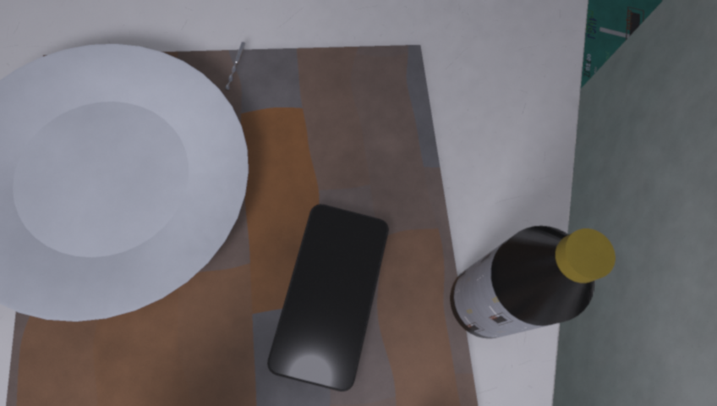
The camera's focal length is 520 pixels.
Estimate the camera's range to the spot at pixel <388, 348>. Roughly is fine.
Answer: Measured from the camera, the spot at pixel <388, 348> is 18 in away.
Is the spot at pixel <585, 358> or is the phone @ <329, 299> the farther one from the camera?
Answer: Comparing how far the spot at pixel <585, 358> and the phone @ <329, 299> are from the camera, the farther is the spot at pixel <585, 358>.
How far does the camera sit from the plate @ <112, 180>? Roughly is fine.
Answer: The distance between the camera and the plate @ <112, 180> comes out to 19 in.
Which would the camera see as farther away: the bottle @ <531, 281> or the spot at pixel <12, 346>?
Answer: When the bottle @ <531, 281> and the spot at pixel <12, 346> are compared by camera distance, the farther is the spot at pixel <12, 346>.
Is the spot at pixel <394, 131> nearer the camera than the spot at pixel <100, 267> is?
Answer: No.
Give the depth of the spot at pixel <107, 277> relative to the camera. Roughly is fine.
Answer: The z-distance from the camera to the spot at pixel <107, 277> is 18 in.
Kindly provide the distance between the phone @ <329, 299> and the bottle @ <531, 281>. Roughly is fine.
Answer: The segment joining the phone @ <329, 299> and the bottle @ <531, 281> has a length of 7 in.
